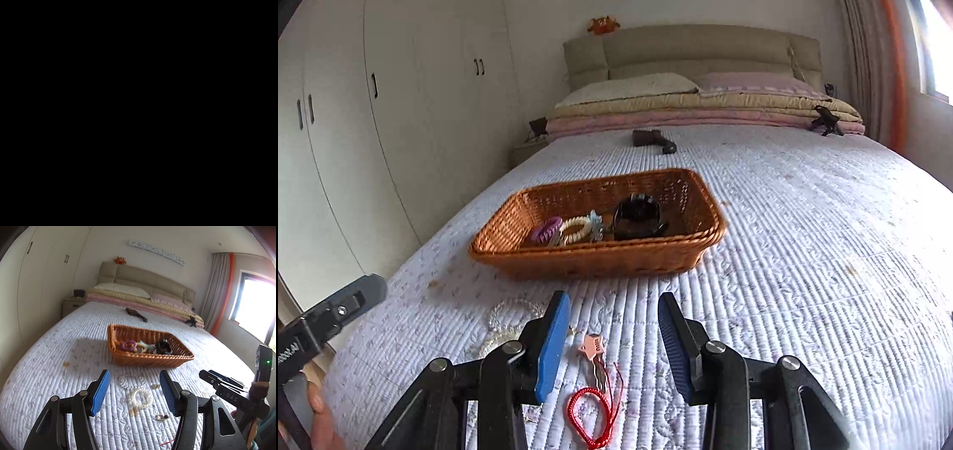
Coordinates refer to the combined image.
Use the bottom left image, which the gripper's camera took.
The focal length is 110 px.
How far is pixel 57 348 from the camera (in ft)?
0.901

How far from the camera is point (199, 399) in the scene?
2.62 inches

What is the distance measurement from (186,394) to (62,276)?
1.829 metres

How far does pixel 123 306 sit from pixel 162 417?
3.724 feet

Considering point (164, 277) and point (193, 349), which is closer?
point (193, 349)

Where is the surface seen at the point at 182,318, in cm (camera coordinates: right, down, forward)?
(65.4, -35.4, 137.3)

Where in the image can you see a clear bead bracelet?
(133, 380)

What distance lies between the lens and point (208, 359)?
499 mm

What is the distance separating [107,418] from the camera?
0.158 meters

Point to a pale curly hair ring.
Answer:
(142,399)

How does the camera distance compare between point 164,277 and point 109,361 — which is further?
point 164,277

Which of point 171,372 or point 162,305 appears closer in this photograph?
point 171,372

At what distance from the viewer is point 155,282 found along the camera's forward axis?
1.608 meters

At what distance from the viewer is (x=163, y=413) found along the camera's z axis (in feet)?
0.635

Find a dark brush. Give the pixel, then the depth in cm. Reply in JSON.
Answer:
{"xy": [136, 314], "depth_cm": 87.8}

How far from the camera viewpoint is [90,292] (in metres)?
1.052

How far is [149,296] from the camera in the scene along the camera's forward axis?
1.253 m

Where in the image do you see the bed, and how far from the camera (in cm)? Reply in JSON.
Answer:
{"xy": [52, 364], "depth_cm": 21.8}

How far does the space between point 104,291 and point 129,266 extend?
83.3cm

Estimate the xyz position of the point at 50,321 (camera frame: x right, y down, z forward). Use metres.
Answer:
(-1.215, -0.313, 1.127)

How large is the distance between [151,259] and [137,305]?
1183 mm

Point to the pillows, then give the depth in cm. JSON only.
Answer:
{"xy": [120, 290], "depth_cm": 115.2}

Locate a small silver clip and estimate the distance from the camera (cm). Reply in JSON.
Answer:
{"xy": [161, 417], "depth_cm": 18.3}
